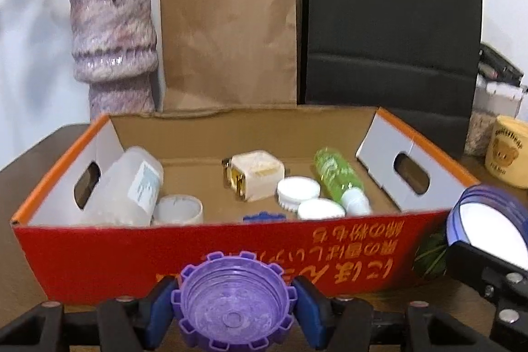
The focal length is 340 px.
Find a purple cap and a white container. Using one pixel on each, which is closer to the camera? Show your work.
Purple cap: pixel (232, 304), depth ~ 14.3 cm
White container: pixel (122, 198), depth ~ 22.9 cm
Compare the depths: 14.3 < 22.9
Closer to the camera: purple cap
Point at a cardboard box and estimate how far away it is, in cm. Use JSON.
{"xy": [348, 256], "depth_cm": 20.2}
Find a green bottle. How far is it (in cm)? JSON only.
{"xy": [338, 177], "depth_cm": 32.1}
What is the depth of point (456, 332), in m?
0.07
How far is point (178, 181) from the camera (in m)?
0.37
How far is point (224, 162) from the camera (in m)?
0.41
